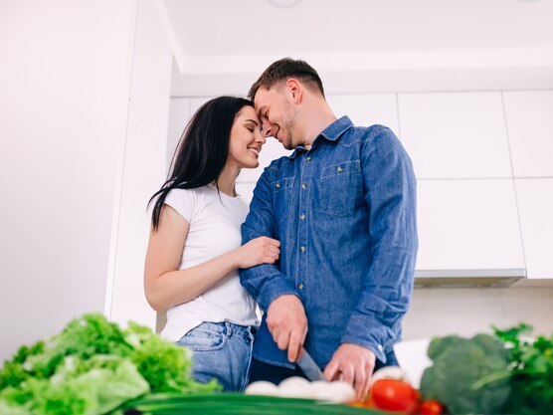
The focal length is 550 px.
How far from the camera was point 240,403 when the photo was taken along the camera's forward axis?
51 cm

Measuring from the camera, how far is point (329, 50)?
2680 millimetres

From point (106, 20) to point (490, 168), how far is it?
75.2 inches

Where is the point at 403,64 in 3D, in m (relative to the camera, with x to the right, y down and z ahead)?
(0.62, -0.70, 2.66)

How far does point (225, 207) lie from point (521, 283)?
199 cm

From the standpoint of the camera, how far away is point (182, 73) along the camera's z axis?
2.68 meters

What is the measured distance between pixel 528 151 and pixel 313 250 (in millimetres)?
2027

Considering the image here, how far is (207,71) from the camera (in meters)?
2.69

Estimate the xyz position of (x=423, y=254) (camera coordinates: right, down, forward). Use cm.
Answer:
(70, 22, 261)

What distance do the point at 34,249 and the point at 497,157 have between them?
7.12 ft

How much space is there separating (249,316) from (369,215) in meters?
0.36

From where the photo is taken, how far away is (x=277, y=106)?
142 centimetres

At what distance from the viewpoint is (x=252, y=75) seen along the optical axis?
8.79ft

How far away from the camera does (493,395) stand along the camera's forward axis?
526 mm

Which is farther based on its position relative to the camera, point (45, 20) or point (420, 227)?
point (420, 227)

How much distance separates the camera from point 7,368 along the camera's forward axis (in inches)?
25.1

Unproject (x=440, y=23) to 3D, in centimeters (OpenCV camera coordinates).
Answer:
(74, -83, 246)

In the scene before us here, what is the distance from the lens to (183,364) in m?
0.63

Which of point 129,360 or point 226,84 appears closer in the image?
point 129,360

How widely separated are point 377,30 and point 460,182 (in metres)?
0.85

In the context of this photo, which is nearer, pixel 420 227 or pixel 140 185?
pixel 140 185

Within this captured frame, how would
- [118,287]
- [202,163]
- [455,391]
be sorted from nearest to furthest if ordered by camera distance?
1. [455,391]
2. [202,163]
3. [118,287]

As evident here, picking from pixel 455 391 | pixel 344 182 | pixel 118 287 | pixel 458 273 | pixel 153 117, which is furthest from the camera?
pixel 458 273
